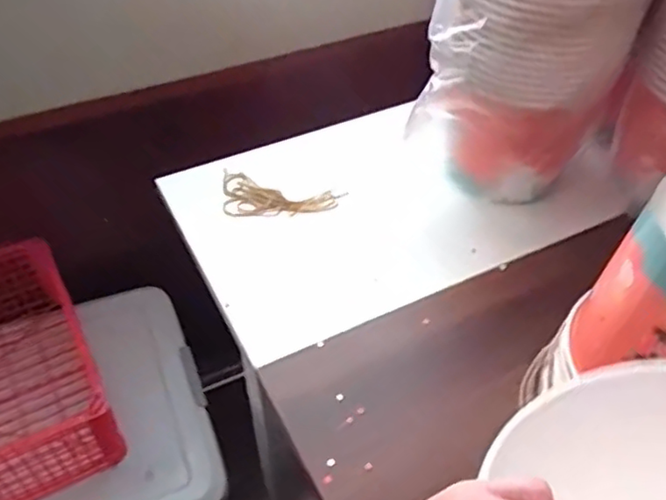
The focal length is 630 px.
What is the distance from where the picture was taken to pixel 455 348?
540 mm

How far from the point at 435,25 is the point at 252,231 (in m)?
0.267

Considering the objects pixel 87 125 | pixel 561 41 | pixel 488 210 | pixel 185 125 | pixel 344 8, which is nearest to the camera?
pixel 561 41

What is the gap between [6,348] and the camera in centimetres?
98.1

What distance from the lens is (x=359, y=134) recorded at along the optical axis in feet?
2.563

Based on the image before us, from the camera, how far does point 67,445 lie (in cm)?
86.0

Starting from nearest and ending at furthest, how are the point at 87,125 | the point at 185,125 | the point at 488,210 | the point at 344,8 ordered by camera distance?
the point at 488,210 < the point at 87,125 < the point at 185,125 < the point at 344,8

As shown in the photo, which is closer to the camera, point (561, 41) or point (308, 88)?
point (561, 41)

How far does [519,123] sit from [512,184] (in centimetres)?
7.7

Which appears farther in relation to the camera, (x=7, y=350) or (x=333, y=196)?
(x=7, y=350)

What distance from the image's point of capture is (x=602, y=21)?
519mm

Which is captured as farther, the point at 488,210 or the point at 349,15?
the point at 349,15

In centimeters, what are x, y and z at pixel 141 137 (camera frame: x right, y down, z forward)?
(-27.9, -16.4, 92.7)

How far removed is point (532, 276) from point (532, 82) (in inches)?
7.04

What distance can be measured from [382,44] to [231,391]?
2.423 ft

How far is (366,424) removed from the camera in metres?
0.495

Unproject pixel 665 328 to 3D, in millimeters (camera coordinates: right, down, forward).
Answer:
(192, 45, 365)

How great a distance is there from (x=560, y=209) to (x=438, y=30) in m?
0.244

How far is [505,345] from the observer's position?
539mm

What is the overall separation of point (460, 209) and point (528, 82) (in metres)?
0.144

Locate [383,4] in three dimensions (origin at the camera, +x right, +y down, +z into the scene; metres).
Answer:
(0.094, -0.459, 1.188)

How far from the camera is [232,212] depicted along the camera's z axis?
662 millimetres

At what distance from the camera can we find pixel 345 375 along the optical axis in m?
0.536
